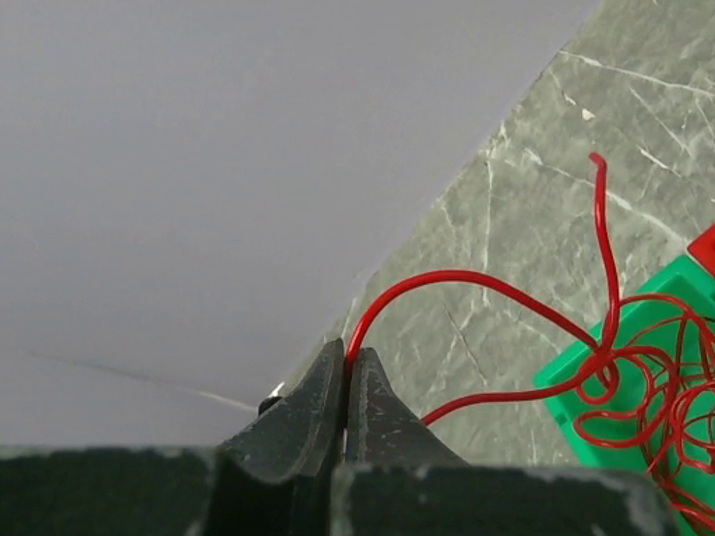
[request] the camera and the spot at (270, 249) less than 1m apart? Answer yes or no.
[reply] yes
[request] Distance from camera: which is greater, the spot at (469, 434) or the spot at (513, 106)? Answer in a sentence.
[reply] Comparing the spot at (469, 434) with the spot at (513, 106), the object at greater depth is the spot at (513, 106).
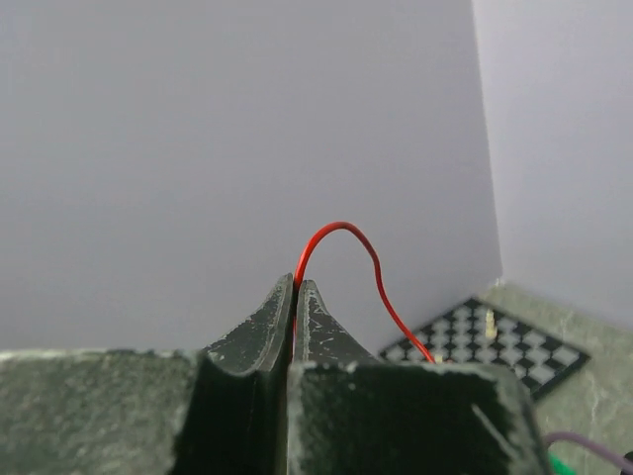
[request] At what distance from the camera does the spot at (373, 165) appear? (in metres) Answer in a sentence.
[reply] The range from the camera to the spot at (373, 165) is 0.813m.
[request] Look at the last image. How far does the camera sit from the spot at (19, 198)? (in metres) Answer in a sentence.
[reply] Measured from the camera, the spot at (19, 198) is 0.546m away.
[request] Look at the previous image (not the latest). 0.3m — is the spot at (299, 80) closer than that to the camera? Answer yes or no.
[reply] no
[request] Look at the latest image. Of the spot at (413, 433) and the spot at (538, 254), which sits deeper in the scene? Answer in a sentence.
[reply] Looking at the spot at (413, 433) and the spot at (538, 254), the one further back is the spot at (538, 254).
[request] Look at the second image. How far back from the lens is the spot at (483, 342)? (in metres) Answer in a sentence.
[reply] The spot at (483, 342) has a depth from the camera of 0.879m.
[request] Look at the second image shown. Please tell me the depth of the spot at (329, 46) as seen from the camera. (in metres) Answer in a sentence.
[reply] Looking through the camera, the spot at (329, 46) is about 0.707m away.
